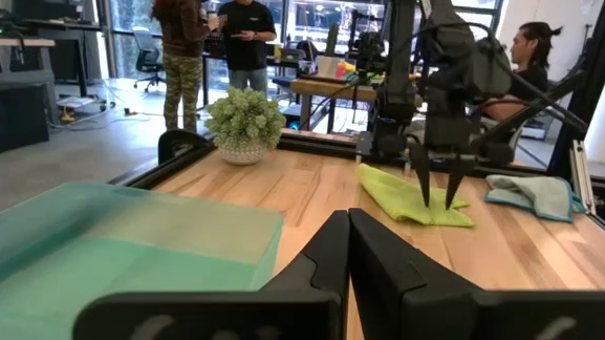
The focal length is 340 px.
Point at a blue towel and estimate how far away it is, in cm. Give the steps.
Position in the image: (540, 194)
Opposite edges: (488, 191), (581, 202)
Size in pixels = √((581 - 488)² + (202 - 191)²) = 94 px
Physical size ≈ 16.7 cm
Distance from the camera = focal length · physical size / size in pixels = 340 · 16.7 / 94 = 60.4 cm
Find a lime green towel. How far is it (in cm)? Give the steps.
Position in the image: (393, 192)
Opposite edges: (363, 187), (472, 221)
Size in pixels = √((472 - 363)² + (221 - 187)²) = 114 px
Physical size ≈ 17.8 cm
Distance from the camera = focal length · physical size / size in pixels = 340 · 17.8 / 114 = 53.1 cm
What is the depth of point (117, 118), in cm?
386.0
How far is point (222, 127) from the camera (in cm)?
61.1
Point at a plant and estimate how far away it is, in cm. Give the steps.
Position in the image: (246, 123)
Opposite edges: (212, 116), (285, 121)
Size in pixels = √((285 - 212)² + (121 - 116)²) = 73 px
Physical size ≈ 13.5 cm
Distance from the camera = focal length · physical size / size in pixels = 340 · 13.5 / 73 = 62.9 cm
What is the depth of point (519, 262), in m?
0.43
